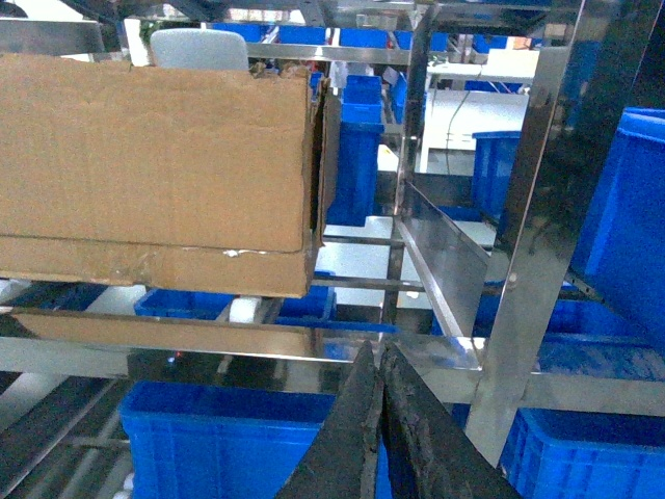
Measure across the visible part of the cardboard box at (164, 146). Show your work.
Actual size ≈ 18.1 cm
Edges: (154, 285), (170, 70)
Apparent size = √((170 − 154)² + (285 − 70)²) = 216 px
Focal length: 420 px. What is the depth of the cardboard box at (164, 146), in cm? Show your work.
Depth = focal length × actual size ÷ apparent size = 420 × 18.1 ÷ 216 = 35.2 cm
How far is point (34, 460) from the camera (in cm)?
68.1
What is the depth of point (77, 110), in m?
0.327
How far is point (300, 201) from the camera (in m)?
0.339
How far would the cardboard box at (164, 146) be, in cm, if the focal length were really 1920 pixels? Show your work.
Depth = focal length × actual size ÷ apparent size = 1920 × 18.1 ÷ 216 = 160.9 cm
